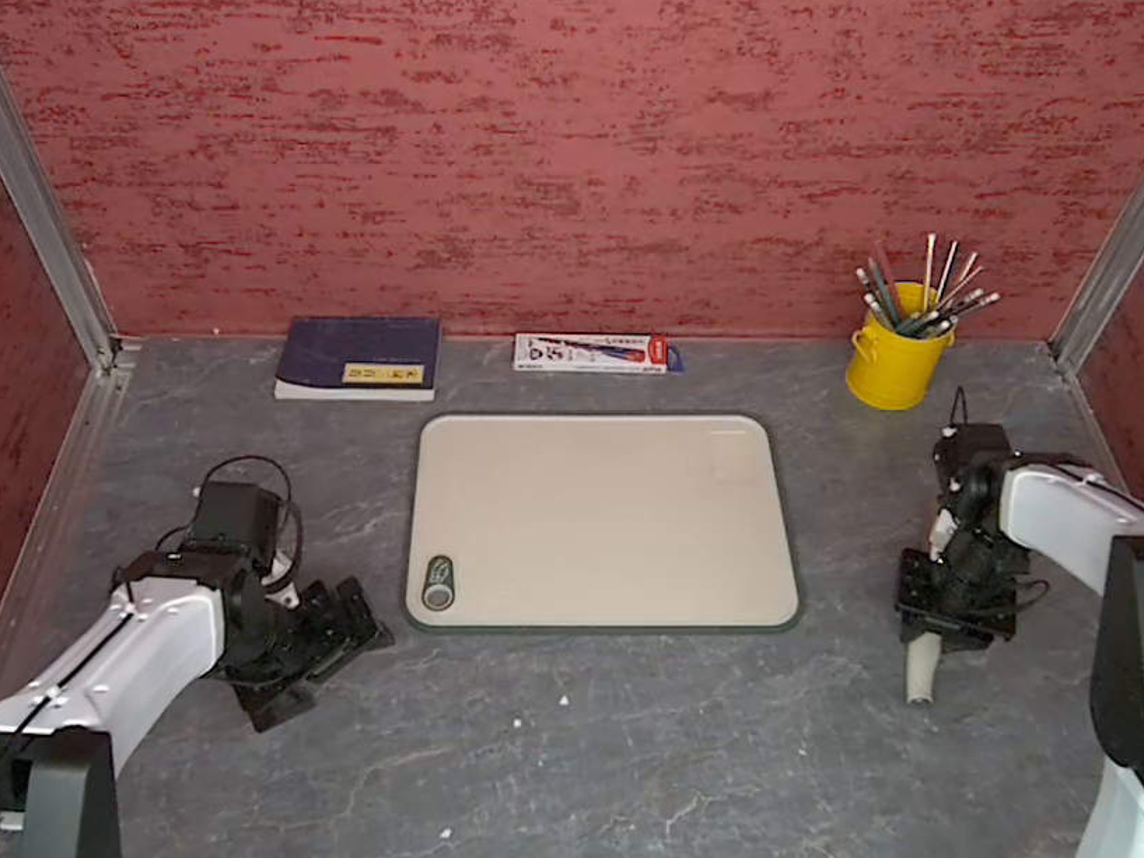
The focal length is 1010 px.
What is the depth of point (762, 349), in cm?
123.1
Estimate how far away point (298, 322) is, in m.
1.232
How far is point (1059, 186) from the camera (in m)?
1.099
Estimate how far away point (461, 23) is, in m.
0.947
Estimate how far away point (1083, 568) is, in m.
0.648
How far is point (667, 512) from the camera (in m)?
1.069
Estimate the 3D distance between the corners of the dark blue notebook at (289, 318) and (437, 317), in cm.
17.9
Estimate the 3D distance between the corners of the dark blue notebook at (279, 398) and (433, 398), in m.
0.179
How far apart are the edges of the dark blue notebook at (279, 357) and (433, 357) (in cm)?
18.4
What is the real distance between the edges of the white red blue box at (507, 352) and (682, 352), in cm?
21.1
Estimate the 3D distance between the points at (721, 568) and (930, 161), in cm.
48.6
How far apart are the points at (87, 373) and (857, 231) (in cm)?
94.1
